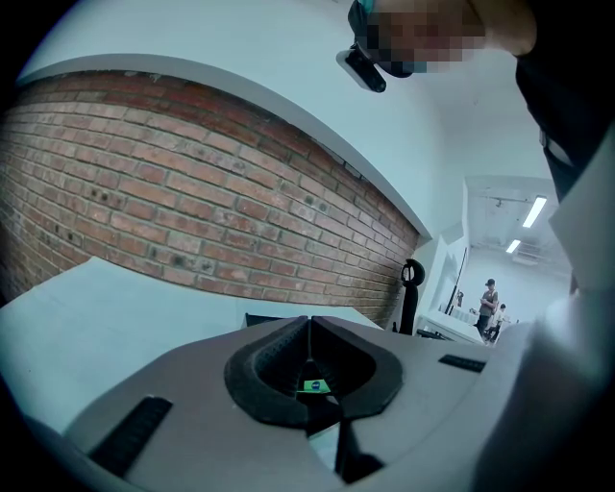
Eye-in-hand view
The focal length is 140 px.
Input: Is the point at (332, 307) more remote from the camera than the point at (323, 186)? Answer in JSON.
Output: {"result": true}
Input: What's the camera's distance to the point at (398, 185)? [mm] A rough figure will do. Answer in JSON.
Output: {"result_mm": 619}
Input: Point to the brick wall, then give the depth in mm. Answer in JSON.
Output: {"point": [191, 210], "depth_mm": 368}
